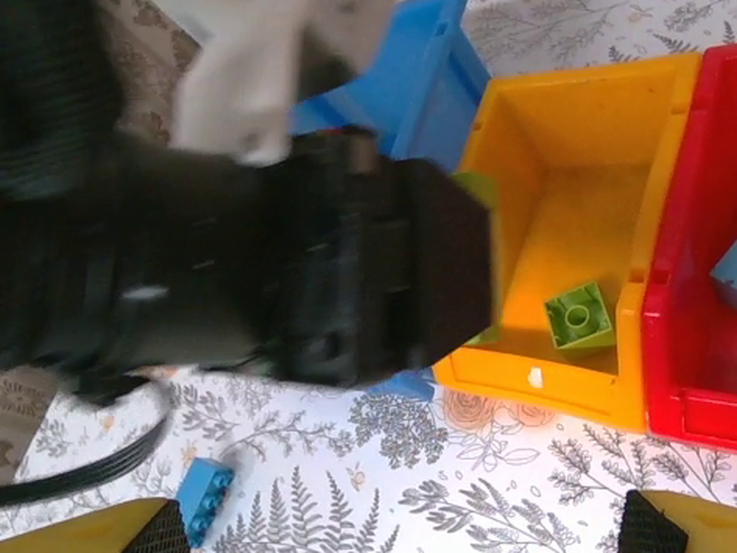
Operator: After rotating this photo by 360 degrees, is the lime green brick seen at (x=580, y=318) to the right or left of the blue brick seen at (x=206, y=485)?
Robot: Right.
Operator: If a robot told to pick up whichever of the lime green brick seen at (x=580, y=318) or the blue brick seen at (x=206, y=485) is on the right grabbed the wrong one, which did it grab?
Robot: The blue brick.
